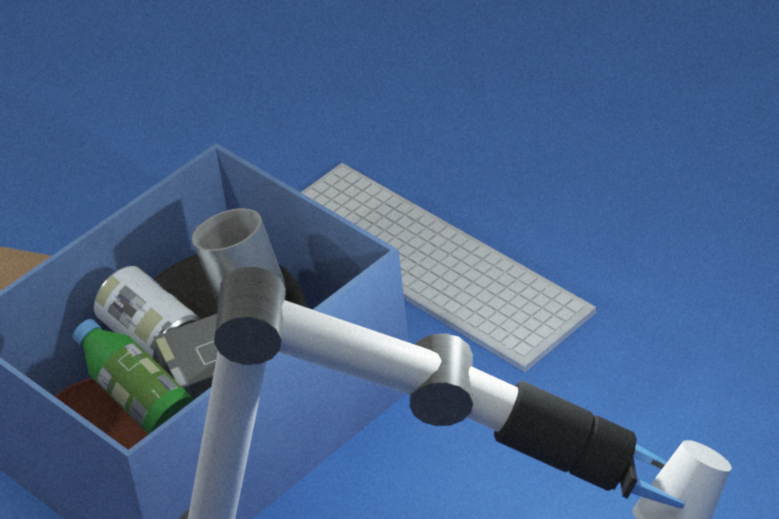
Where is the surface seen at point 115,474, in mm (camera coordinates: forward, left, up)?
(2227, 285, -224)

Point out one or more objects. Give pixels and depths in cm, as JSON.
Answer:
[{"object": "bottle", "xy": [131, 375], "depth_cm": 227.3}, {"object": "mug", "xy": [233, 246], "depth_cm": 236.8}]

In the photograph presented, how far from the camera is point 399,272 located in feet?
7.857

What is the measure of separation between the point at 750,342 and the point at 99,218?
2.821 ft

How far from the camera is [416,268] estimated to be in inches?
104.31

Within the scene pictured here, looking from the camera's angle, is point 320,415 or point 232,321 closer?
point 232,321

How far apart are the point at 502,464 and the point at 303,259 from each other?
1.124 feet

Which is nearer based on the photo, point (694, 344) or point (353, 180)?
point (694, 344)

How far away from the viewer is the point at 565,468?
80.64 inches

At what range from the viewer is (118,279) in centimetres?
242.4

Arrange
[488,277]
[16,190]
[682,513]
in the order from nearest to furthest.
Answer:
1. [682,513]
2. [488,277]
3. [16,190]

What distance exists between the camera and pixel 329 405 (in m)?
2.407

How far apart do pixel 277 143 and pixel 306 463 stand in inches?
23.62

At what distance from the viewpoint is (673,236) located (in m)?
2.679

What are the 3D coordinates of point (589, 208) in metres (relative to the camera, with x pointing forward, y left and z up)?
(2.730, -0.255, 0.065)

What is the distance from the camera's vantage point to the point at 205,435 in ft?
6.633

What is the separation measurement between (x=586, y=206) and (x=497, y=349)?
28.9cm

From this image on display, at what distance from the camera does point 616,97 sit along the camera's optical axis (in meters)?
2.893
